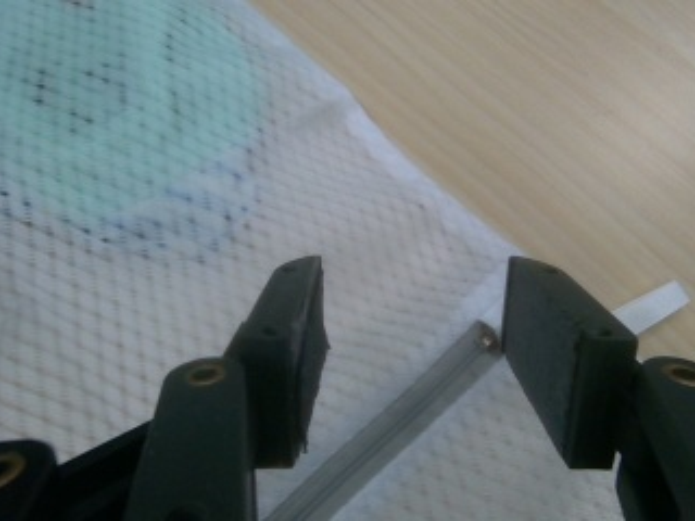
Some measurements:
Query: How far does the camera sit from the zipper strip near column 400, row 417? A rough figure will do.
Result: About 16 cm
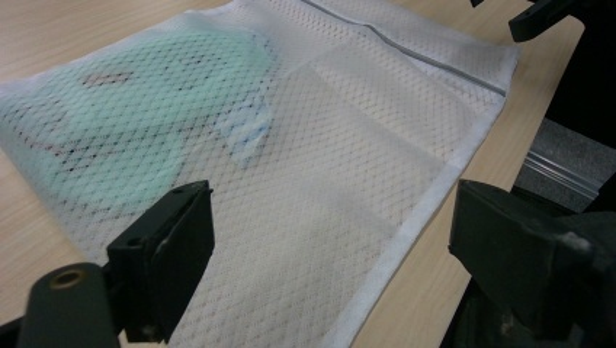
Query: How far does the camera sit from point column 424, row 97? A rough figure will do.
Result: About 28 cm
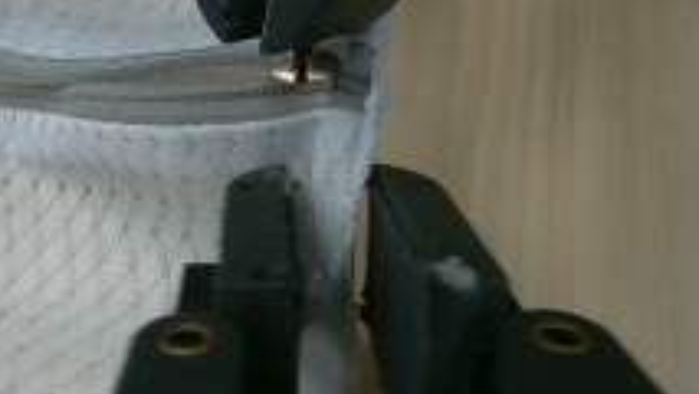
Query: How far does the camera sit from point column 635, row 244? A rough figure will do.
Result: About 13 cm
